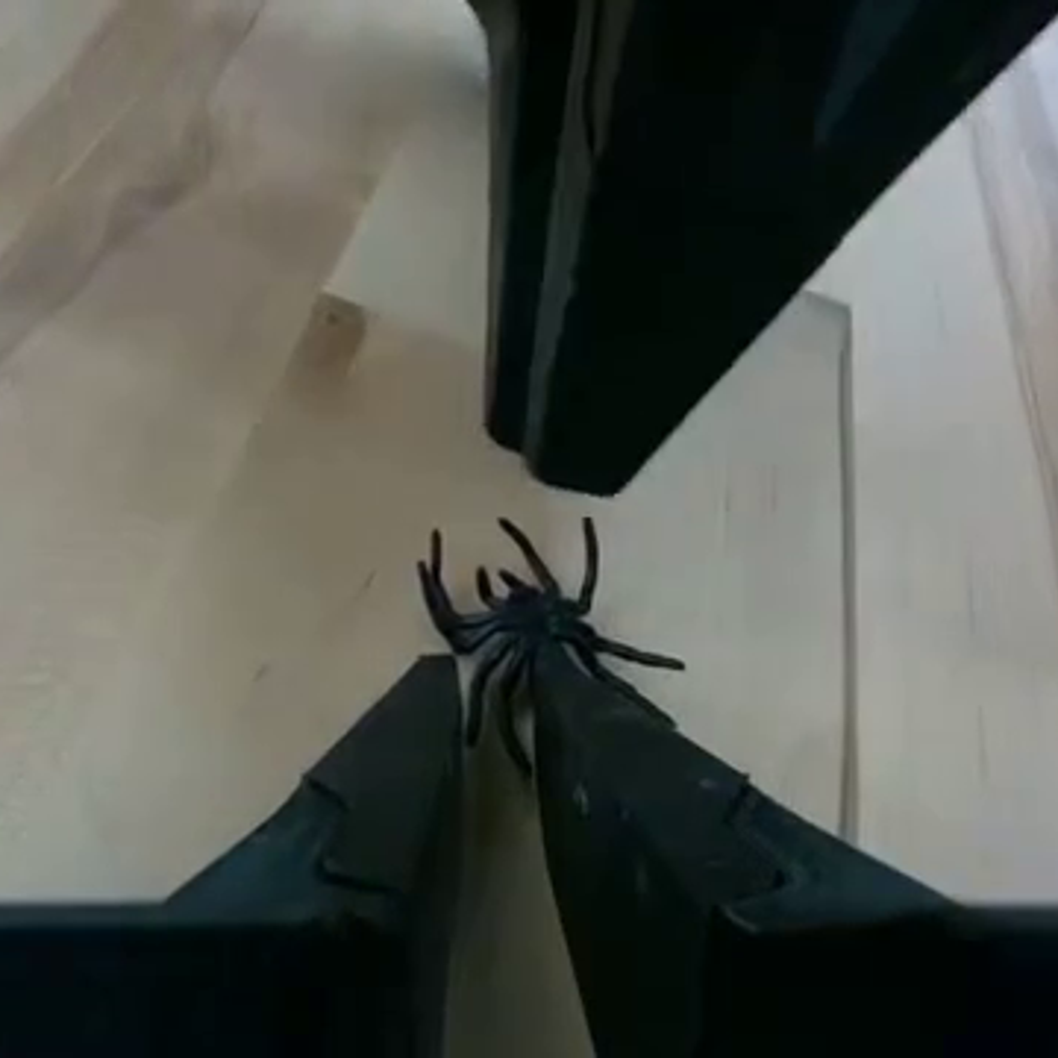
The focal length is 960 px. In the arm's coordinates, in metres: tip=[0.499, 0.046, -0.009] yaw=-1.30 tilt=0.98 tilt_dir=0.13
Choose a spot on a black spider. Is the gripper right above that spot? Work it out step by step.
Black spider: pixel (530, 618)
Spot straight below the gripper: (490, 715)
Offset right in the picture ≈ 0.006 m
Offset up in the picture ≈ 0.013 m
Picture right, in the arm's axes = (cos(yaw), sin(yaw)) = (cos(-1.30), sin(-1.30)) = (0.267, -0.964)
Picture up, in the arm's axes = (-sin(yaw), cos(yaw)) = (0.964, 0.267)
Move = offset right · picture right + offset up · picture up = 0.006 · (0.267, -0.964) + 0.013 · (0.964, 0.267) = (0.014, -0.002) m
New position = tip + move = (0.499, 0.046) + (0.014, -0.002) = (0.513, 0.044) m
Distance to move = √(0.014² + (-0.002)²) = 0.014 m
Lined up (within 0.02 m)? 0.014 < 0.02, so yes
